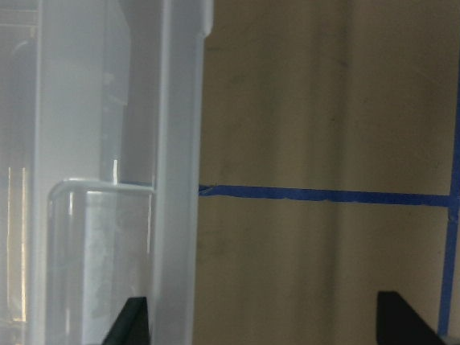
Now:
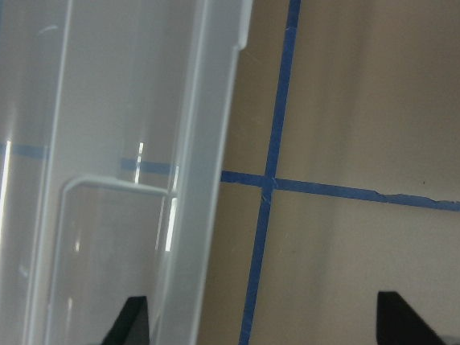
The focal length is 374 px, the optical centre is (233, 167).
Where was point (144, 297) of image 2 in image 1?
on the gripper
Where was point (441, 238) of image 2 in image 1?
out of view
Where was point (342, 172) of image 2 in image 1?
out of view
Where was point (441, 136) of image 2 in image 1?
out of view
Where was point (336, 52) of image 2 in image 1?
out of view
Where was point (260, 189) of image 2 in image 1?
[447, 209]
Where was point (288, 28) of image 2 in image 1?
out of view
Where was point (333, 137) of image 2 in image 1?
out of view
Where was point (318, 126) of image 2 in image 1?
out of view
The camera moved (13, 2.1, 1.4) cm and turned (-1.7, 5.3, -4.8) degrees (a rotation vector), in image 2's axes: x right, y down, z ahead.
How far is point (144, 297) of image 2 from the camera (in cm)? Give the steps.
Match in image 1: it moves with the camera, so can't triangulate
Depth by eye ≈ 14.3 cm
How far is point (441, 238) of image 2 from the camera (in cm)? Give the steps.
Match in image 1: out of view, so can't triangulate
Depth by eye ≈ 36.1 cm
